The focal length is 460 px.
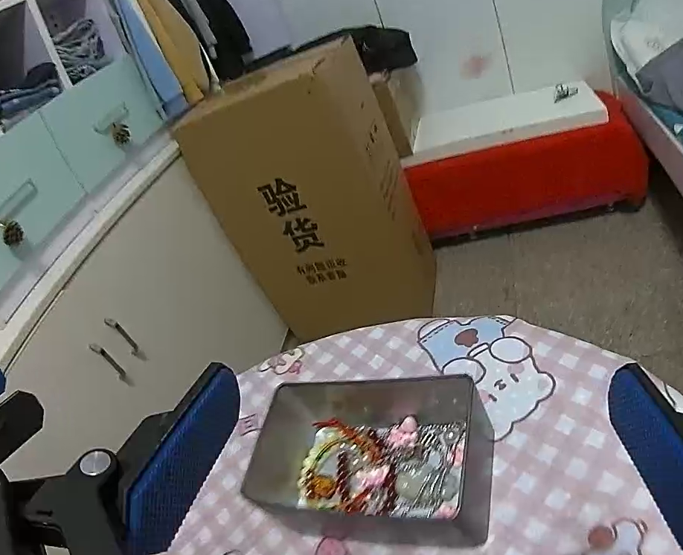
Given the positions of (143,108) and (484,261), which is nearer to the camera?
(143,108)

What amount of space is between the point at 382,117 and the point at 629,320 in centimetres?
89.3

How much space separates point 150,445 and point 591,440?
0.892ft

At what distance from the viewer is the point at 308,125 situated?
98.0cm

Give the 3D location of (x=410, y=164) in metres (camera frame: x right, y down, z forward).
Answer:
(0.211, -0.352, 1.397)

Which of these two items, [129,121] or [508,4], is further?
[508,4]

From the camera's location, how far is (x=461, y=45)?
1.406 m

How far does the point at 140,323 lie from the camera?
953mm

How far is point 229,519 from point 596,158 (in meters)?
1.347

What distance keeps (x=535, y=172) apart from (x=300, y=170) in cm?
72.6

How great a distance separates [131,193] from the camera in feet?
3.246

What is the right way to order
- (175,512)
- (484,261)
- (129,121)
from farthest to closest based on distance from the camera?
1. (484,261)
2. (129,121)
3. (175,512)

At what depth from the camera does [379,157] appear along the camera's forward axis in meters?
1.166

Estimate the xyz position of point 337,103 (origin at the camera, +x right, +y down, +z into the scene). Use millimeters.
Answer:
(-17, -378, 961)

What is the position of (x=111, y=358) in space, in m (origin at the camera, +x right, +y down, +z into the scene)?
(-0.475, 0.171, 0.848)

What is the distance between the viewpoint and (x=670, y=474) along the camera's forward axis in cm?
6.8

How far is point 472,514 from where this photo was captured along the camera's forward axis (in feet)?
0.734

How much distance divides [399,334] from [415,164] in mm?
1078

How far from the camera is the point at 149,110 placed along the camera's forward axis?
1.140m

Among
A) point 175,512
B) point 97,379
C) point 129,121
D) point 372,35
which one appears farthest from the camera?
point 372,35

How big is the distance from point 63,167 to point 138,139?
0.868ft

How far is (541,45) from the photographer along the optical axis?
133.1cm
